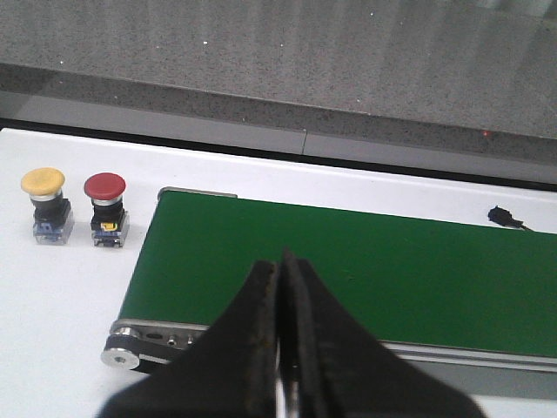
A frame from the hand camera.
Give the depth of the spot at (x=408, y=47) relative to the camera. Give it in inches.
30.4 inches

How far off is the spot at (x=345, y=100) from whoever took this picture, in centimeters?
58.0 centimeters

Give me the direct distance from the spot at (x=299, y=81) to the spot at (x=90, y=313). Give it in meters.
0.395 meters

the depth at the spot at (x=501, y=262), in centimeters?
42.3 centimeters

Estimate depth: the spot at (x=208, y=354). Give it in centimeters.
7.0 centimeters

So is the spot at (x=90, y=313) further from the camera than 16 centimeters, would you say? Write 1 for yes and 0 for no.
1

